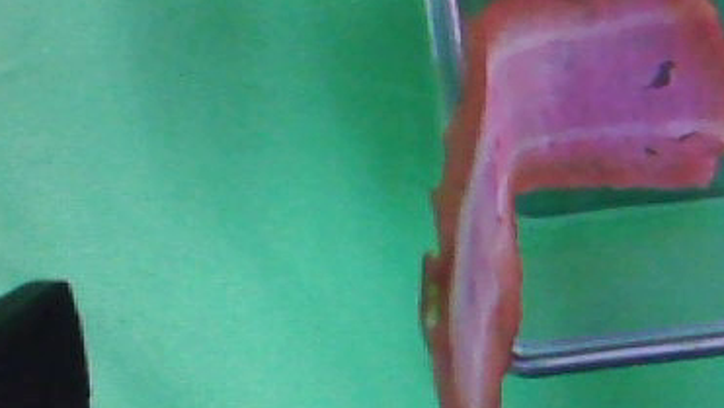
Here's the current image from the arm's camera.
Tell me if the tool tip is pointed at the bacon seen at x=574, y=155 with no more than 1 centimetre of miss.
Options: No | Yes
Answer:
No
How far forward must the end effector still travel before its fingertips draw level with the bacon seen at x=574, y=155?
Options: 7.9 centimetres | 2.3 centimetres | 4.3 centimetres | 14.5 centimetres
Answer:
7.9 centimetres
